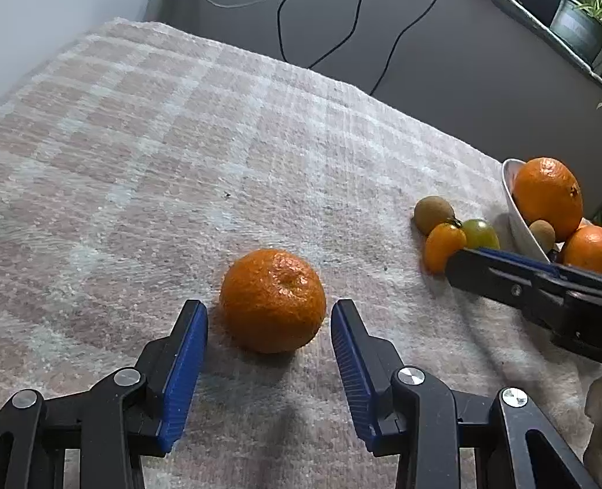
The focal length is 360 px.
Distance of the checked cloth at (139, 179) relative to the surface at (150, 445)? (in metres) Roughly 0.131 metres
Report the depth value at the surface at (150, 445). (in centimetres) Roughly 6.6 centimetres
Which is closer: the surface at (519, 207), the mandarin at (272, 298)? The mandarin at (272, 298)
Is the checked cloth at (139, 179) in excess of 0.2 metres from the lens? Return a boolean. False
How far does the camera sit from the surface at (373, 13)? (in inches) Roughly 18.5 inches
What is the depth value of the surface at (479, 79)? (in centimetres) Roughly 55.6 centimetres
